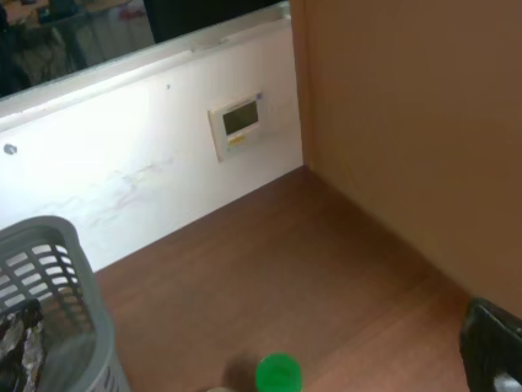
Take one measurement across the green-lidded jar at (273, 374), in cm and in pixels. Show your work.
Actual size ≈ 6.5 cm
Opposite edges: (256, 374), (301, 374)
Size in pixels = 301 - 256 = 45 px
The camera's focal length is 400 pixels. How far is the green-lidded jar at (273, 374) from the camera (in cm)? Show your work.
Distance from the camera = focal length · actual size / size in pixels = 400 · 6.5 / 45 = 57.8 cm
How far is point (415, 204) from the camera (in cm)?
74.2
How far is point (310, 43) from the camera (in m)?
0.81
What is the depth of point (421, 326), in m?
0.68
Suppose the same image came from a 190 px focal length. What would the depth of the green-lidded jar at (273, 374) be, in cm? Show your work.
Distance from the camera = focal length · actual size / size in pixels = 190 · 6.5 / 45 = 27.4 cm
